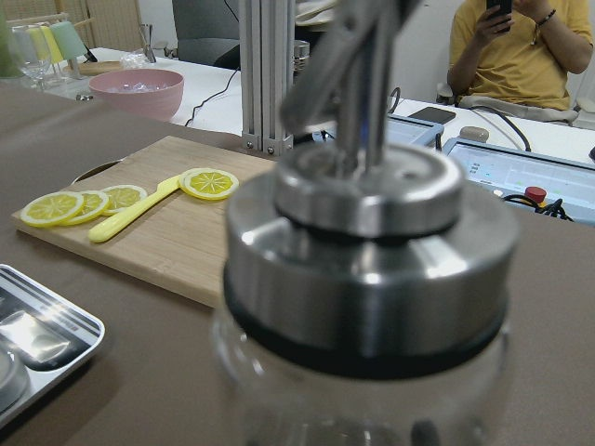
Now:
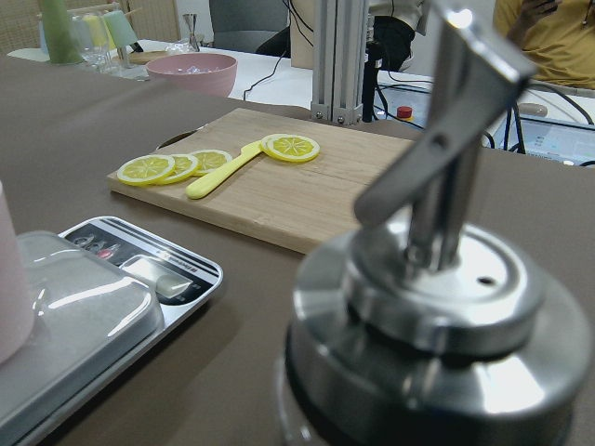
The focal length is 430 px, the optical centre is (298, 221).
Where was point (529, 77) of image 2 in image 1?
moved
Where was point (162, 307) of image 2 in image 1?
[30, 373]
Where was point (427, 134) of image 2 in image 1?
moved
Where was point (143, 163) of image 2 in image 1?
[51, 202]
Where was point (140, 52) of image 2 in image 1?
[94, 62]
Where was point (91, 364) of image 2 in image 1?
out of view
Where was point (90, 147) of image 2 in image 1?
[7, 177]
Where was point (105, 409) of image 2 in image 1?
out of view
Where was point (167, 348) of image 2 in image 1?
[36, 416]
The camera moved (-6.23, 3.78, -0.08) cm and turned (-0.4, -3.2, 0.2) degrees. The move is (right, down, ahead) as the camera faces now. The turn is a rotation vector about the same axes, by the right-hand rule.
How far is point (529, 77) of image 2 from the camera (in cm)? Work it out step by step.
Same point in image 1: it moved, so can't triangulate
Estimated depth ≈ 11.8 cm
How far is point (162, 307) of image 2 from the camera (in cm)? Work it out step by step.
Same point in image 1: (30, 373)
Lens distortion: small
Without the rotation = (30, 373) rotated by (0.4, 3.2, -0.2) degrees = (63, 366)
Shift in x = 63 - 162 = -99 px
Pixels from centre = 63 - 298 = -235 px
Depth = (focal length * move right - pixels from centre * move ahead) / shift = (430 * (-6.23) - (-235) * (-0.08)) / (-99) = (-2678.9 - 18.8) / (-99) = -2697.7 / (-99) = 27.2 cm
